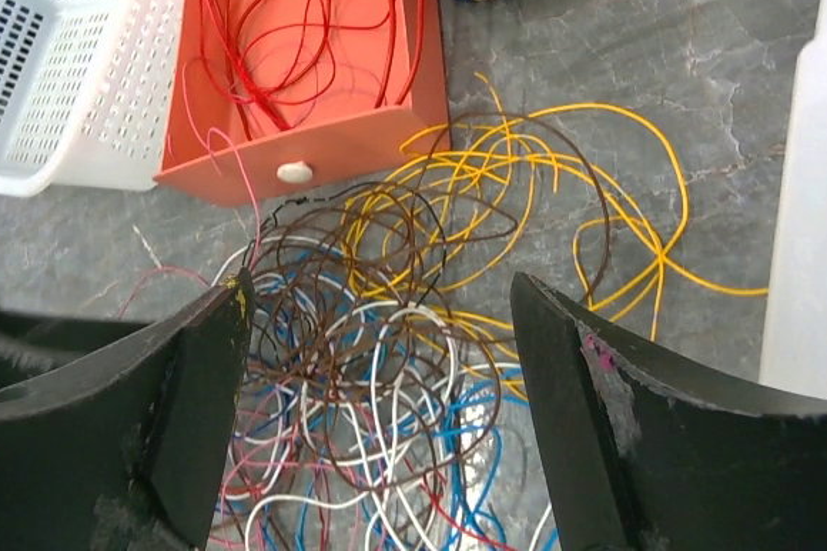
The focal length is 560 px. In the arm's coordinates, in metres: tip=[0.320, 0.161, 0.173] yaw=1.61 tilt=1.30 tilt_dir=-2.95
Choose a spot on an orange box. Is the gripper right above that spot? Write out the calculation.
Orange box: pixel (345, 137)
Where the gripper would land: (533, 357)
Error right in the image ≈ -0.077 m
Error up in the image ≈ 0.116 m
Image right, in the arm's axes = (cos(yaw), sin(yaw)) = (cos(1.61), sin(1.61)) = (-0.039, 0.999)
Image up, in the arm's axes = (-sin(yaw), cos(yaw)) = (-0.999, -0.039)
Move = error right × image right + error up × image up = -0.077 × (-0.039, 0.999) + 0.116 × (-0.999, -0.039) = (-0.113, -0.081) m
New position = tip + move = (0.320, 0.161) + (-0.113, -0.081) = (0.207, 0.080) m
Distance to move = √((-0.113)² + (-0.081)²) = 0.139 m
Lined up (within 0.02 m)? 0.139 ≥ 0.02, so no
